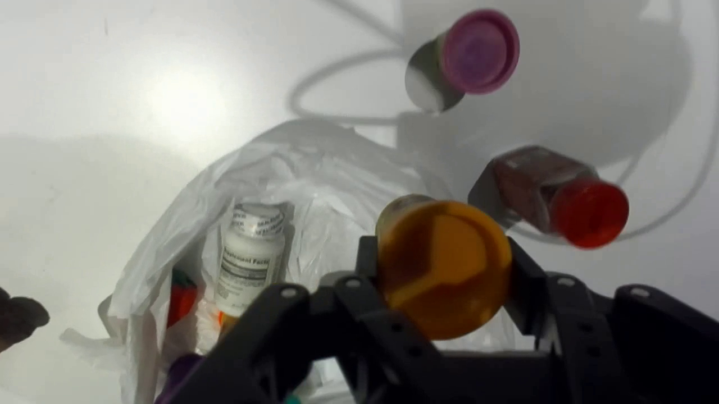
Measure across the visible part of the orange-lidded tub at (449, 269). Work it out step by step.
Actual size ≈ 4.9 cm
Edges: (444, 200), (444, 339)
Size in the image = 339 - 200 = 139 px
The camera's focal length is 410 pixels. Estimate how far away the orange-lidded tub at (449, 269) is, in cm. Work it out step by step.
Distance from the camera = focal length × actual size / size in the image = 410 × 4.9 / 139 = 14.5 cm
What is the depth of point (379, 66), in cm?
31.5
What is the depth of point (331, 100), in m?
0.320
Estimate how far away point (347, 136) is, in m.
0.330
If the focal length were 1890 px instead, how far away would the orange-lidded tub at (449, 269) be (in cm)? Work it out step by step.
Distance from the camera = focal length × actual size / size in the image = 1890 × 4.9 / 139 = 66.6 cm
